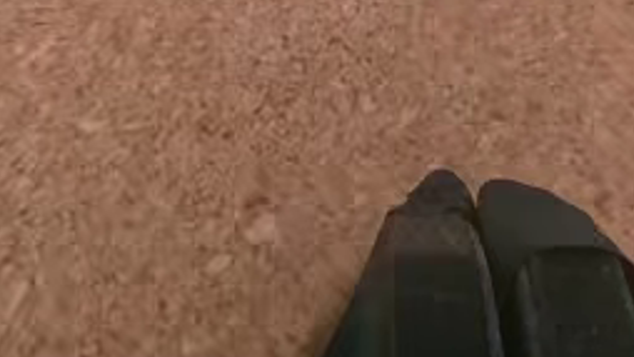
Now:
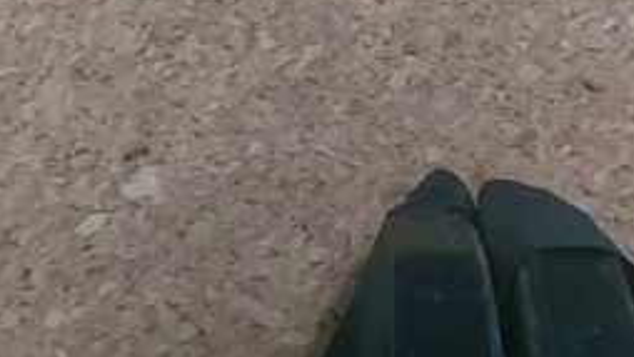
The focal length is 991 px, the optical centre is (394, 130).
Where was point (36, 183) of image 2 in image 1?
[168, 226]
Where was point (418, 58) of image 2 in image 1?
[503, 123]
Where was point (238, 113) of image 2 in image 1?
[345, 168]
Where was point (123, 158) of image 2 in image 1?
[245, 206]
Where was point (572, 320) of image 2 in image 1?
on the gripper
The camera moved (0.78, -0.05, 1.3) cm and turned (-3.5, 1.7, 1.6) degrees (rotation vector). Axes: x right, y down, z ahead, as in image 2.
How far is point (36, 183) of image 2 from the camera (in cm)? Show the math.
In image 1: (168, 226)
Lens distortion: small
Without the rotation = (168, 226) rotated by (3.5, -1.7, -1.6) degrees = (140, 172)
Parallax in x = 140 − 36 = 104 px
Pixels from centre = 140 − 394 = -254 px
Depth = (focal length × move right − pixels from centre × move ahead) ÷ parallax = (991 × 0.78 − (-254) × 1.3) ÷ 104 = (772.98 − (-330.2)) ÷ 104 = 1103.18 ÷ 104 = 10.6 cm
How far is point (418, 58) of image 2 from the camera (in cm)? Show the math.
In image 1: (503, 123)
Lens distortion: small
Without the rotation = (503, 123) rotated by (3.5, -1.7, -1.6) degrees = (472, 60)
Parallax in x = 472 − 418 = 54 px
Pixels from centre = 472 − 394 = 78 px
Depth = (focal length × move right − pixels from centre × move ahead) ÷ parallax = (991 × 0.78 − 78 × 1.3) ÷ 54 = (772.98 − 101.4) ÷ 54 = 671.58 ÷ 54 = 12.4 cm
